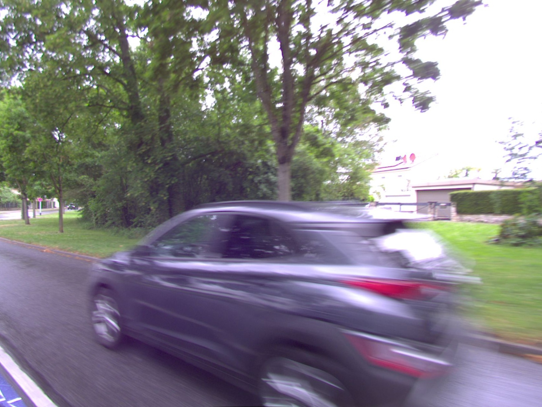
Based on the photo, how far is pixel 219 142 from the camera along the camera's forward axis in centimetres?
1535

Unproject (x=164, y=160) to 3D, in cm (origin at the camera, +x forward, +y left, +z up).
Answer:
(1331, 428, 166)

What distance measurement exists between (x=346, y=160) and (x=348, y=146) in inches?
32.4

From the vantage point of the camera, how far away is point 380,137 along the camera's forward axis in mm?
21133

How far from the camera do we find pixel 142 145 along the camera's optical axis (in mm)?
13618

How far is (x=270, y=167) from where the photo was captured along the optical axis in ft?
48.3

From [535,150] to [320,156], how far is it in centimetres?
698

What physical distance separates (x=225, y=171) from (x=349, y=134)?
10.9m

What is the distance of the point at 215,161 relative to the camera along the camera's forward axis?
1617 centimetres

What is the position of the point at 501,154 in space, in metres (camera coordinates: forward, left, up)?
(13.70, -9.03, 1.87)

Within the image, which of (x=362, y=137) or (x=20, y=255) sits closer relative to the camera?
(x=20, y=255)

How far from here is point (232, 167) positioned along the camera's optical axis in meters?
17.1

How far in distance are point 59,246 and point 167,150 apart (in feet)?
17.3

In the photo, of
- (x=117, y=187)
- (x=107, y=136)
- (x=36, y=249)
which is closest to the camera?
(x=36, y=249)

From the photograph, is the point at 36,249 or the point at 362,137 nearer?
the point at 36,249

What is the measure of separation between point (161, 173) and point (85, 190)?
13830mm

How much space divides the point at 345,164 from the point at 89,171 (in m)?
21.4

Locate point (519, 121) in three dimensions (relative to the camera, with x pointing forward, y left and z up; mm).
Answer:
(12935, -9178, 2955)

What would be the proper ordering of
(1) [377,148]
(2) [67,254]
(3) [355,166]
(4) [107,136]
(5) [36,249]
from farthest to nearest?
(1) [377,148]
(4) [107,136]
(3) [355,166]
(5) [36,249]
(2) [67,254]

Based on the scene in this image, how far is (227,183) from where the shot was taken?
15488 mm

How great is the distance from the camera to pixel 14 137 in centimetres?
1791

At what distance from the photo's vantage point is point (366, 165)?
600 inches

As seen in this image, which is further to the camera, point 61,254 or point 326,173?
point 326,173
